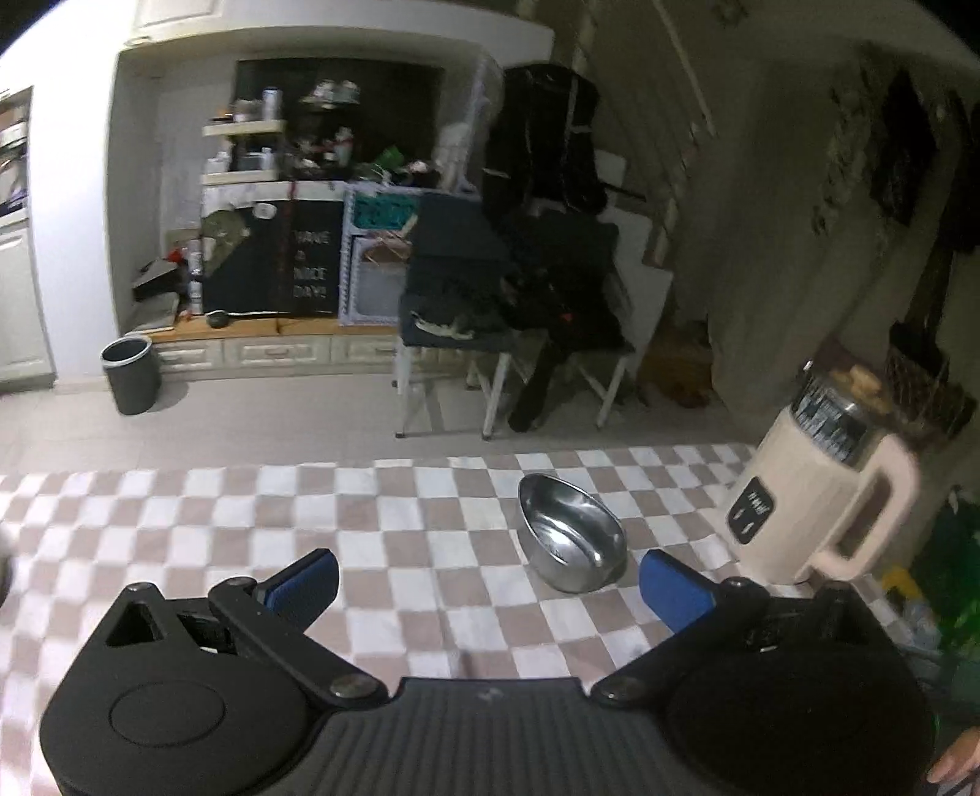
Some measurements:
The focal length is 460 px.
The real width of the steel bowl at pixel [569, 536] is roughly 9.2 cm.
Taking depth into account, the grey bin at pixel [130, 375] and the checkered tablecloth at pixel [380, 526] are 169.5 cm apart.
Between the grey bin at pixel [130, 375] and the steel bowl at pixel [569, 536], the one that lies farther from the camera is the grey bin.
